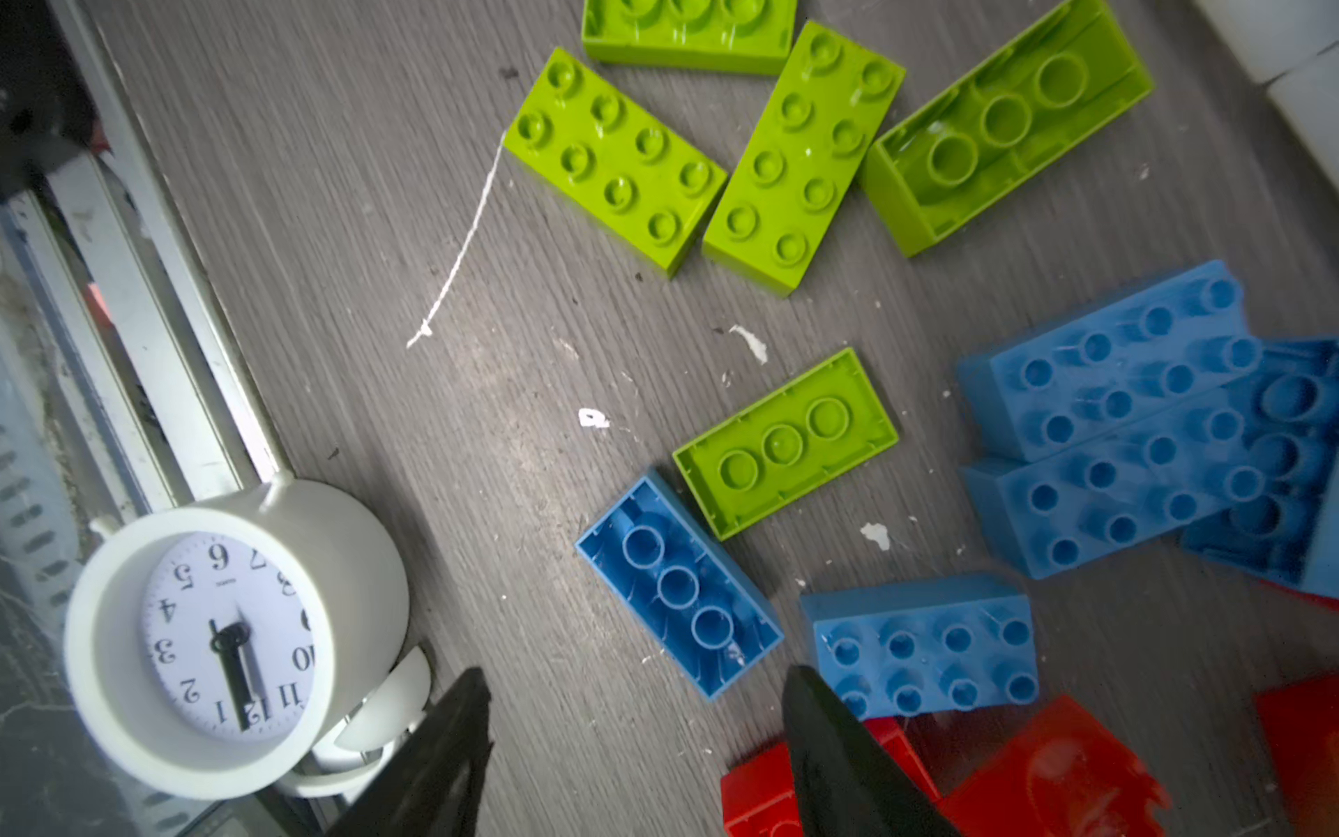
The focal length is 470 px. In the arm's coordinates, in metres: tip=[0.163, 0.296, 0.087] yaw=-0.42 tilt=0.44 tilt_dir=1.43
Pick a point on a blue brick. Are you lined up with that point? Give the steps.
Blue brick: pixel (667, 568)
Spot straight below the gripper: (658, 583)
Error right in the image ~ 0.003 m
Error up in the image ~ 0.005 m
Image right, in the arm's axes = (cos(yaw), sin(yaw)) = (cos(-0.42), sin(-0.42)) = (0.913, -0.408)
Image up, in the arm's axes = (-sin(yaw), cos(yaw)) = (0.408, 0.913)
Move = error right * image right + error up * image up = 0.003 * (0.913, -0.408) + 0.005 * (0.408, 0.913) = (0.005, 0.003) m
Goal = tip + move = (0.163, 0.296) + (0.005, 0.003) = (0.168, 0.299) m
Length of the move = sqrt(0.005**2 + 0.003**2) = 0.006 m
Lined up (within 0.02 m)? 0.006 < 0.02, so yes
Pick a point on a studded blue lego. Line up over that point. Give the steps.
Studded blue lego: pixel (1160, 344)
Spot straight below the gripper: (658, 583)
Error right in the image ~ 0.140 m
Error up in the image ~ 0.068 m
Image right, in the arm's axes = (cos(yaw), sin(yaw)) = (cos(-0.42), sin(-0.42)) = (0.913, -0.408)
Image up, in the arm's axes = (-sin(yaw), cos(yaw)) = (0.408, 0.913)
Move = error right * image right + error up * image up = 0.140 * (0.913, -0.408) + 0.068 * (0.408, 0.913) = (0.156, 0.005) m
Goal = tip + move = (0.163, 0.296) + (0.156, 0.005) = (0.319, 0.301) m
Length of the move = sqrt(0.156**2 + 0.005**2) = 0.156 m
Already lined up (within 0.02 m)? 0.156 >= 0.02, so no
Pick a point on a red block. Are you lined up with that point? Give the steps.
Red block: pixel (1067, 782)
Spot straight below the gripper: (658, 583)
Error right in the image ~ 0.112 m
Error up in the image ~ -0.042 m
Image right, in the arm's axes = (cos(yaw), sin(yaw)) = (cos(-0.42), sin(-0.42)) = (0.913, -0.408)
Image up, in the arm's axes = (-sin(yaw), cos(yaw)) = (0.408, 0.913)
Move = error right * image right + error up * image up = 0.112 * (0.913, -0.408) + (-0.042) * (0.408, 0.913) = (0.085, -0.084) m
Goal = tip + move = (0.163, 0.296) + (0.085, -0.084) = (0.248, 0.212) m
Length of the move = sqrt(0.085**2 + (-0.084)**2) = 0.120 m
Lined up (within 0.02 m)? 0.120 >= 0.02, so no
